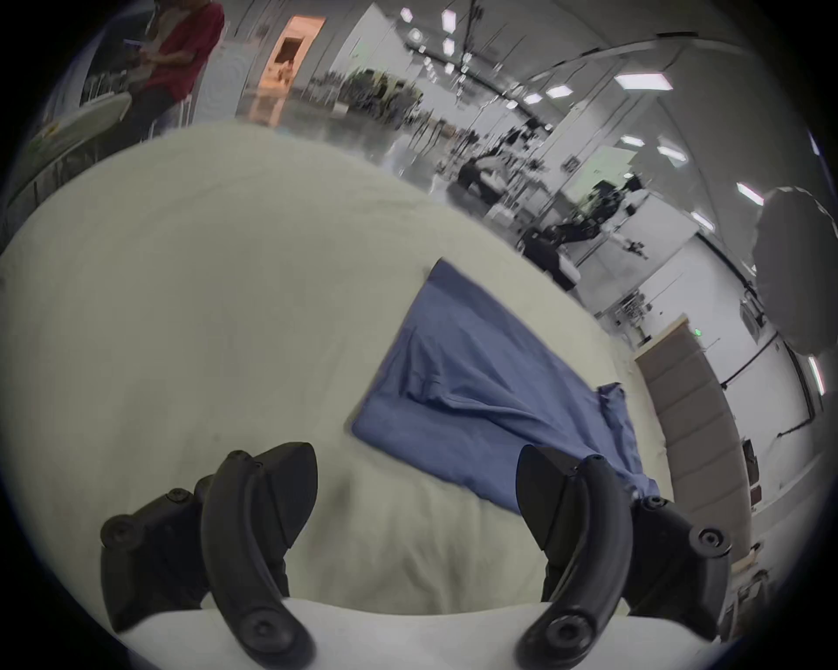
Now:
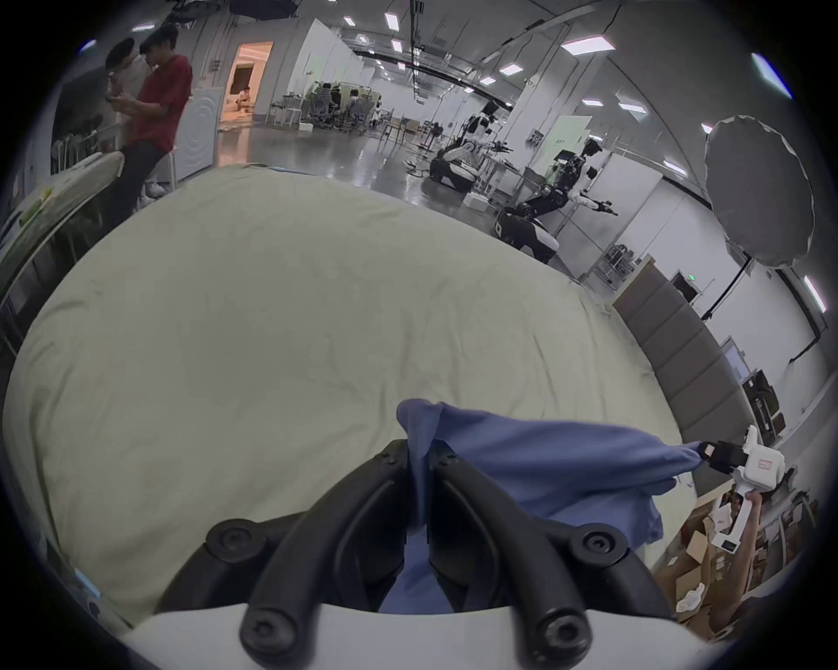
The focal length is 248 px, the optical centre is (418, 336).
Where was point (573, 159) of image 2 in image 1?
[612, 192]
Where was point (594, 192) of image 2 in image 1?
[625, 229]
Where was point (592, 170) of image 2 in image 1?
[631, 207]
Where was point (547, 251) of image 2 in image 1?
[566, 282]
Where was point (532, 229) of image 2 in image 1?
[556, 255]
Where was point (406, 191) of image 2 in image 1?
[430, 191]
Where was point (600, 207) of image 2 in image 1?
[631, 247]
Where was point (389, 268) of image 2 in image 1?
[380, 296]
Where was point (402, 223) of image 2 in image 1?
[419, 221]
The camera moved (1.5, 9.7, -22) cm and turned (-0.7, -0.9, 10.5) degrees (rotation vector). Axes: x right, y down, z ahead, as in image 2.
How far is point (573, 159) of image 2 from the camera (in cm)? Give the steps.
Match in image 1: (612, 192)
Lens distortion: too large to triangulate
Depth ≈ 171.3 cm
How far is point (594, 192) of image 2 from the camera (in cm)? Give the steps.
Match in image 1: (625, 229)
Lens distortion: too large to triangulate
Depth ≈ 237.1 cm
